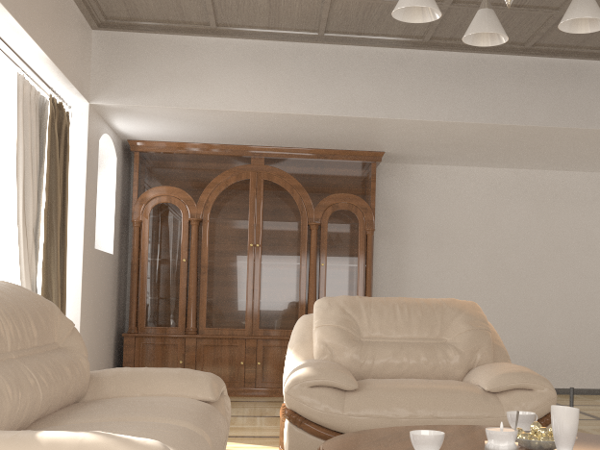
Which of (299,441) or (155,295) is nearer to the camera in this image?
(299,441)

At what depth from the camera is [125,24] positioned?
651 cm

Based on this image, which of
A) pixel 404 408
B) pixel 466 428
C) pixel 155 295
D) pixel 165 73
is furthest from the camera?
pixel 155 295

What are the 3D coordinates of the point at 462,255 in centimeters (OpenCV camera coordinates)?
(165, 31, 856)

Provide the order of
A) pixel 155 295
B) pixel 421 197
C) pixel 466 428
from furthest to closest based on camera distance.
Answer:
pixel 421 197 → pixel 155 295 → pixel 466 428

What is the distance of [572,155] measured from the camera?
7806 millimetres

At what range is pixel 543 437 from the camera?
2.60 metres

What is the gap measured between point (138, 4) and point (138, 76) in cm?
62

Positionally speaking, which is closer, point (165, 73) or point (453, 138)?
point (165, 73)

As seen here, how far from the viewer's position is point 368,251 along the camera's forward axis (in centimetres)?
794

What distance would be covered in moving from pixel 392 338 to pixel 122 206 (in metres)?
4.20

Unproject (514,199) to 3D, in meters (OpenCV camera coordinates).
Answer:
(2.20, -0.26, 8.63)

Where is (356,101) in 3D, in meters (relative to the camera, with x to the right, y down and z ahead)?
(0.44, -0.95, 6.62)

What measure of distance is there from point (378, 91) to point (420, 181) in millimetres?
2149

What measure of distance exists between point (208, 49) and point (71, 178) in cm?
140

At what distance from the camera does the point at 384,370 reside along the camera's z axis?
14.5 feet

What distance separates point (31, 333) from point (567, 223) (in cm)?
681

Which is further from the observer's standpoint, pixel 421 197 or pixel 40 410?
pixel 421 197

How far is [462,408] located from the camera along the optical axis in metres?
3.90

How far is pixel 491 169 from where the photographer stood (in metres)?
8.64

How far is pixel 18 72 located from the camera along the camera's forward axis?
5.75 metres

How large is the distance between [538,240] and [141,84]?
170 inches

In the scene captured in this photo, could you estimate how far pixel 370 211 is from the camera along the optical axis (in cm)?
799
